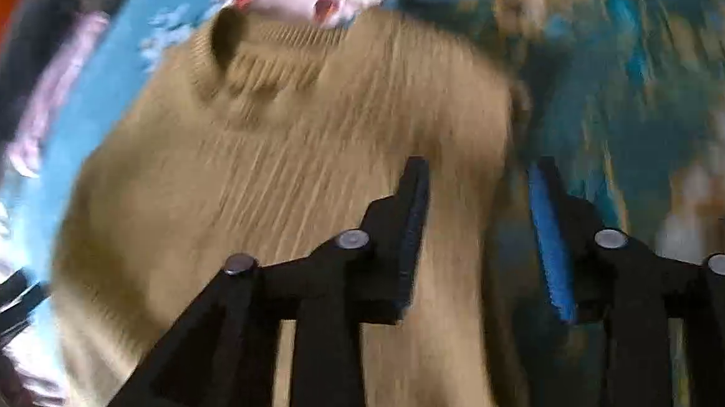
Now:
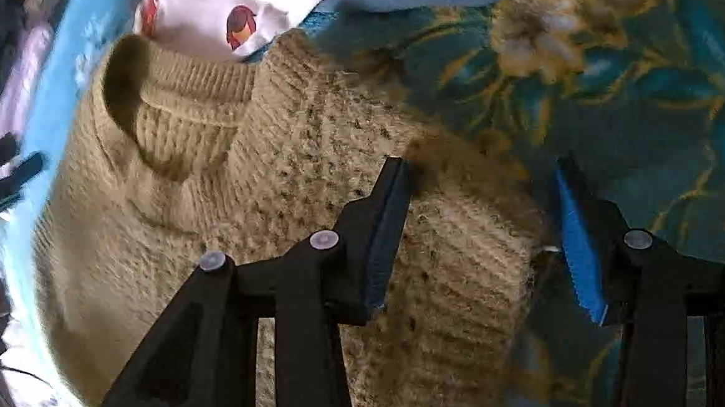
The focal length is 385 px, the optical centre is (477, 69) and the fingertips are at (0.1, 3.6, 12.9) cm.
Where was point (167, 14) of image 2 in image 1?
out of view
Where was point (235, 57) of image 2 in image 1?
[323, 27]
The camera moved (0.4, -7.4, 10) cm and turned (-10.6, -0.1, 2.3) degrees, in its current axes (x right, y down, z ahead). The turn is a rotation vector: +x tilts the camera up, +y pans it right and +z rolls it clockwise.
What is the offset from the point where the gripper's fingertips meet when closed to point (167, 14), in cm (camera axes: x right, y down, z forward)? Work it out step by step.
Match in image 1: out of view, so can't triangulate
Depth by eye ≈ 18.7 cm
Right of the camera ≈ -20.1 cm
Down from the camera ≈ -3.6 cm
From the fingertips = (right, down, depth) - fingertips = (-20.1, -3.6, 18.7) - (0.1, 3.6, 12.9) = (-20.2, -7.2, 5.8) cm
Between the fingers? no
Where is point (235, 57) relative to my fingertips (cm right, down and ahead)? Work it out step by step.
Match in image 1: (323, 27)
Lens distortion: large, but it mostly cancels out here
Without the rotation = (323, 27) rotated by (10.6, 0.1, -2.3) degrees = (315, -41)
Parallax in y = -41 - 57 = -98 px
Pixels from centre = -41 - 69 = -110 px
Depth = (focal length * move down - pixels from centre * move ahead) / parallax = (385 * (-7.4) - (-110) * 10) / (-98) = (-2849 - (-1100)) / (-98) = -1749 / (-98) = 17.8 cm
Right of the camera ≈ -13.0 cm
Down from the camera ≈ -0.6 cm
From the fingertips = (right, down, depth) - fingertips = (-13.0, -0.6, 17.8) - (0.1, 3.6, 12.9) = (-13.1, -4.2, 4.9) cm
Between the fingers? no
